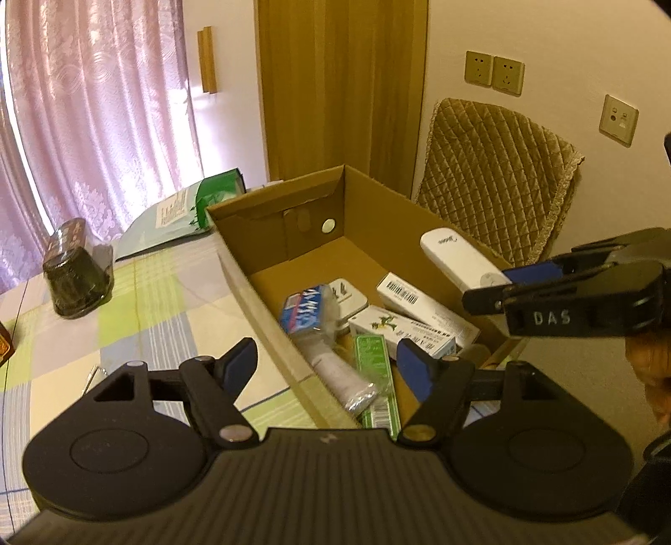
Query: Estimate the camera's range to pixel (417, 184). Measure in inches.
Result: 38.2 inches
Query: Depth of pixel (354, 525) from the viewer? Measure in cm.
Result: 3.7 centimeters
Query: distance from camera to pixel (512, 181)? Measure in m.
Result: 0.619 meters
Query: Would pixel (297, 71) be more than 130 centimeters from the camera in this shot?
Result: no
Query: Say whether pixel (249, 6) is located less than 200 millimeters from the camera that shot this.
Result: no
